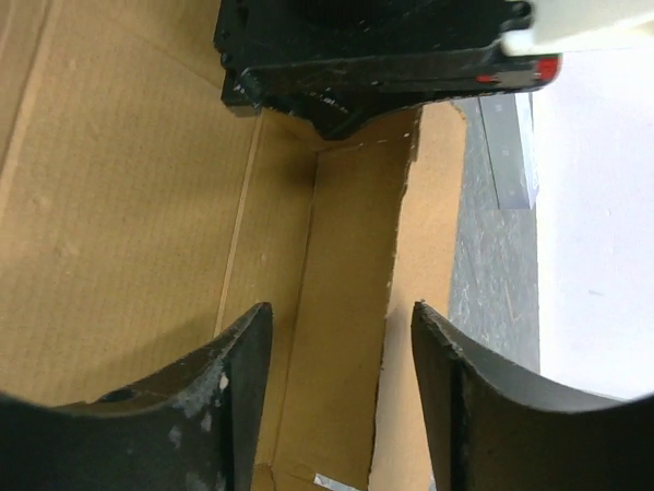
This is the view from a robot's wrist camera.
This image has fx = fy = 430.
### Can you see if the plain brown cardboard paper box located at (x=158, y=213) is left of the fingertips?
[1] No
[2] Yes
[2]

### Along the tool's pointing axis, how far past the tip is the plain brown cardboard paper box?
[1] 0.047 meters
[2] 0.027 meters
[1]

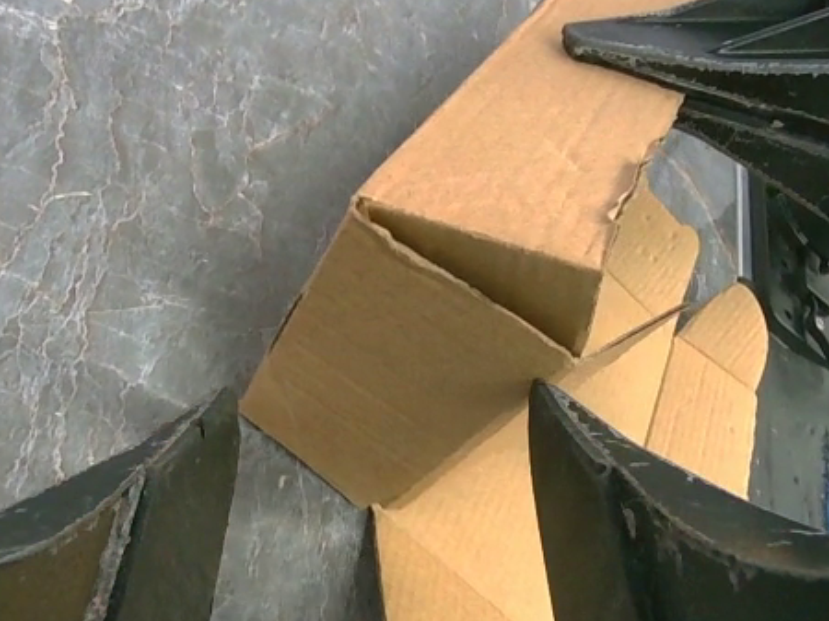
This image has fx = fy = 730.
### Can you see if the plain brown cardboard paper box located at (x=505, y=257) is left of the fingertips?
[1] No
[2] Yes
[1]

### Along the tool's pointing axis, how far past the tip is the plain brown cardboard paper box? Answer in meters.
0.008 meters.

